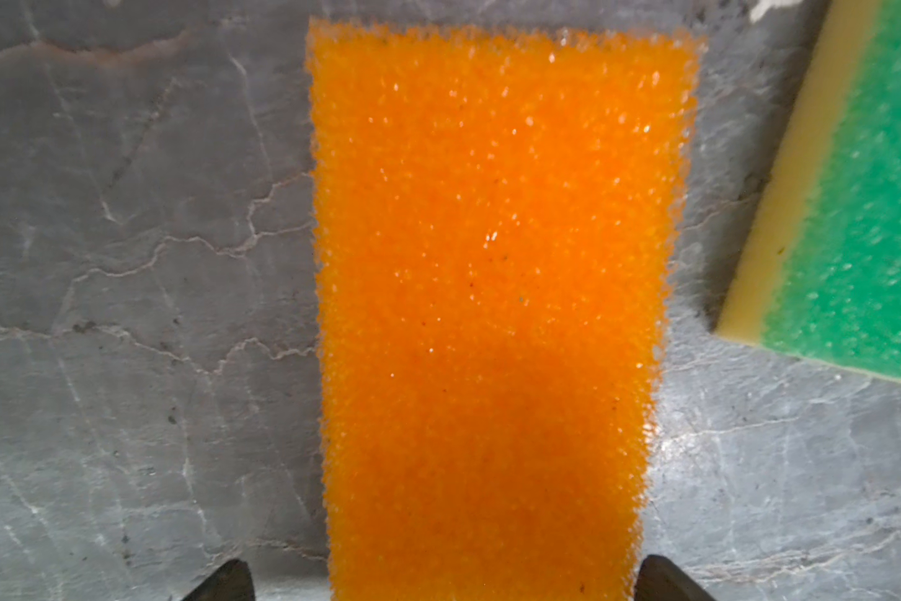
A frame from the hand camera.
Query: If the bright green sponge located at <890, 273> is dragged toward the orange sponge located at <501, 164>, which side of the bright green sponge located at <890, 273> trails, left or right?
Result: Right.
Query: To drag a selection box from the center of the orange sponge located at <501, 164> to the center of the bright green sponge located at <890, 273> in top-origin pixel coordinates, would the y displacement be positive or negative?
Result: Positive.
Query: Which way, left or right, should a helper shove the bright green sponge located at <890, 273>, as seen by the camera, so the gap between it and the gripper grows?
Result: Right.
